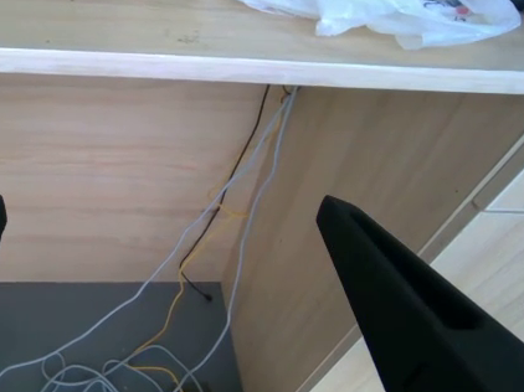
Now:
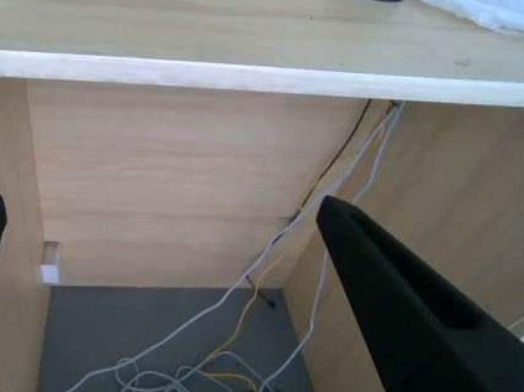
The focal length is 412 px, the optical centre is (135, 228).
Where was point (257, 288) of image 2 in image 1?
[194, 282]
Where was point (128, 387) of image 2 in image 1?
[53, 381]
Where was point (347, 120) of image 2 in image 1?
[250, 110]
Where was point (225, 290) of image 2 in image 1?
[162, 285]
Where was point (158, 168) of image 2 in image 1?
[68, 161]
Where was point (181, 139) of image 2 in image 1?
[86, 132]
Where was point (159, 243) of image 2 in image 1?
[86, 237]
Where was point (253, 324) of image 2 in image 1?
[186, 318]
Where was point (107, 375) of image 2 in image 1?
[31, 369]
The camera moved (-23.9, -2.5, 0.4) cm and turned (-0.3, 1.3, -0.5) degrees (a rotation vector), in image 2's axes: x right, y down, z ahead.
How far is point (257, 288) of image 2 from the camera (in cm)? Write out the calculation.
Same point in image 1: (194, 282)
Lens distortion: small
Without the rotation = (194, 282) rotated by (0.3, -1.3, 0.5) degrees = (184, 280)
Parallax in x = 184 - 257 = -73 px
Pixels from centre = 184 - 135 = 49 px
Depth = (focal length · move right - pixels from centre · move ahead) / parallax = (412 · (-23.9) - 49 · 0.4) / (-73) = (-9846.8 - 19.6) / (-73) = -9866.4 / (-73) = 135.2 cm
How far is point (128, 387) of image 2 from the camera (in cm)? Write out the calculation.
Same point in image 1: (53, 381)
Lens distortion: small
Without the rotation = (53, 381) rotated by (0.3, -1.3, 0.5) degrees = (42, 379)
Parallax in x = 42 - 128 = -86 px
Pixels from centre = 42 - 135 = -93 px
Depth = (focal length · move right - pixels from centre · move ahead) / parallax = (412 · (-23.9) - (-93) · 0.4) / (-86) = (-9846.8 - (-37.2)) / (-86) = -9809.6 / (-86) = 114.1 cm
